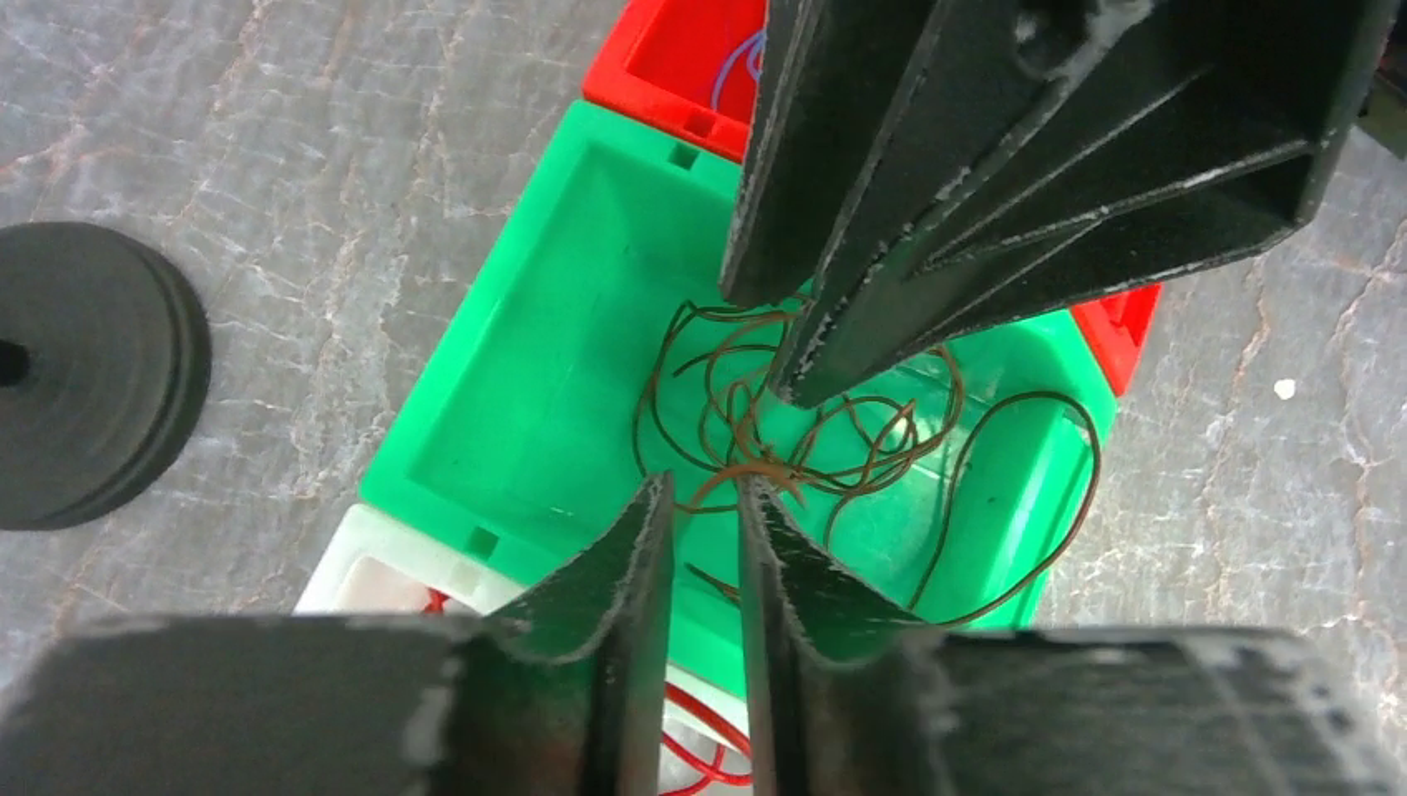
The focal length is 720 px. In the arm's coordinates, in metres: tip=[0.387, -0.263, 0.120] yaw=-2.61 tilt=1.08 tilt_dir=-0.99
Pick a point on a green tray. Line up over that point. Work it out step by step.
Green tray: at (500, 471)
Spot straight below the gripper: (734, 513)
Gap right in the image ≈ -0.075 m
Gap up in the image ≈ 0.013 m
Image right, in the arm's axes = (cos(yaw), sin(yaw)) = (cos(-2.61), sin(-2.61)) = (-0.862, -0.507)
Image up, in the arm's axes = (-sin(yaw), cos(yaw)) = (0.507, -0.862)
Move = gap right × image right + gap up × image up = -0.075 × (-0.862, -0.507) + 0.013 × (0.507, -0.862) = (0.071, 0.027) m
Target = tip + move = (0.387, -0.263) + (0.071, 0.027) = (0.458, -0.236) m
Length of the move = √(0.071² + 0.027²) = 0.076 m
Lined up before the move (within 0.02 m)? 0.076 ≥ 0.02, so no
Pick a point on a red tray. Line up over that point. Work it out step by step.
Red tray: at (676, 70)
Spot straight below the gripper: (734, 513)
Gap right in the image ≈ -0.014 m
Gap up in the image ≈ 0.136 m
Image right, in the arm's axes = (cos(yaw), sin(yaw)) = (cos(-2.61), sin(-2.61)) = (-0.862, -0.507)
Image up, in the arm's axes = (-sin(yaw), cos(yaw)) = (0.507, -0.862)
Move = gap right × image right + gap up × image up = -0.014 × (-0.862, -0.507) + 0.136 × (0.507, -0.862) = (0.081, -0.110) m
Target = tip + move = (0.387, -0.263) + (0.081, -0.110) = (0.468, -0.373) m
Length of the move = √(0.081² + (-0.110)²) = 0.137 m
Lined up before the move (within 0.02 m)? 0.137 ≥ 0.02, so no
